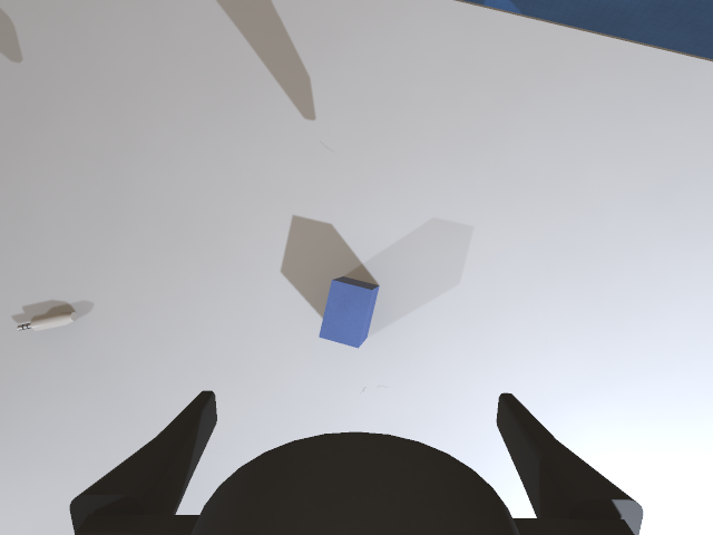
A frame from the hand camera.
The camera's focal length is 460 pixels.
<question>how far away is the spot at (227,44) from the camera in this shot
[cm] A rough figure will do. Tell me briefly.</question>
<answer>Looks like 27 cm.</answer>
<question>Estimate, in the real 3D scene, the distance from the plug at (50,321) to the block at (349,311). [cm] A rough figure will do. Tell me briefly.</question>
<answer>Around 20 cm.</answer>
<question>What's the depth of the plug at (50,321) in this frame (cm)? A rough figure will do. Tell me briefly.</question>
<answer>Estimated at 29 cm.</answer>
<question>How far is the block at (349,311) from me, looking through this camera (cm)? A rough figure will do. Tell me briefly.</question>
<answer>About 24 cm.</answer>
<question>What is the depth value of the spot at (338,181) (cm)? A rough figure will do. Answer in a sentence.</question>
<answer>The camera is 26 cm from the spot at (338,181).</answer>
<question>Check whether the spot at (196,58) lies at a greater depth than the spot at (638,107). Reply YES or NO.</question>
<answer>YES.</answer>
<question>Give me the range from the camera to the spot at (71,258). [cm] A rough figure will do. Tell me briefly.</question>
<answer>Somewhere near 30 cm.</answer>
